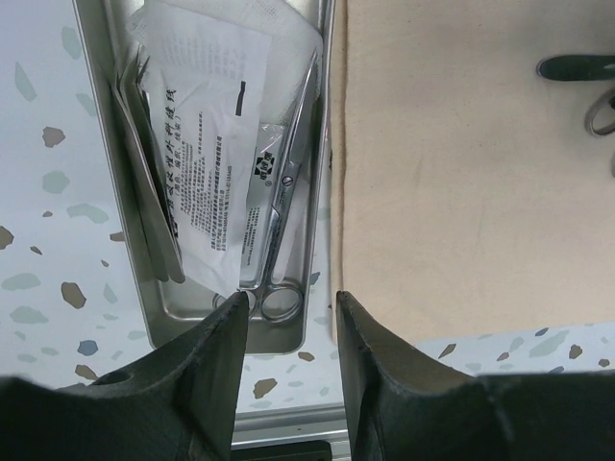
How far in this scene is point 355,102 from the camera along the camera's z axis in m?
0.171

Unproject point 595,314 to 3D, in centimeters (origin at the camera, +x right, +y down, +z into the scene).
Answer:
(21.0, 6.0, 27.6)

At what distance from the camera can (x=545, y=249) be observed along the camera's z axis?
0.771ft

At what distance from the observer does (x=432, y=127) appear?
183mm

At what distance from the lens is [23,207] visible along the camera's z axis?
18.7 cm

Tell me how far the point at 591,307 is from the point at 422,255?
151mm

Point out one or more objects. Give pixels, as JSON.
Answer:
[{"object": "tray", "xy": [190, 322]}]

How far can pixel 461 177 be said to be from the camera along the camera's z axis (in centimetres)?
20.0

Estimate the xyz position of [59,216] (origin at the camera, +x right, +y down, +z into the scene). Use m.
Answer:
(-0.132, -0.009, 0.191)

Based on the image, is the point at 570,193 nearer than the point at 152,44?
No

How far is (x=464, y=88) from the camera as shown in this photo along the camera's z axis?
0.572 ft

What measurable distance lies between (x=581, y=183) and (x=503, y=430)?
231 mm

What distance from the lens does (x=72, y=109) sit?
165mm

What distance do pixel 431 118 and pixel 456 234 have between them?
7.5cm

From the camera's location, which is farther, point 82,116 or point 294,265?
point 294,265

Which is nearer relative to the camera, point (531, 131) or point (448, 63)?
point (448, 63)

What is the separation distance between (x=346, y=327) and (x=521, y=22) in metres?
0.154

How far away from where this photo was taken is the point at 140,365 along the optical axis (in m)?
0.079
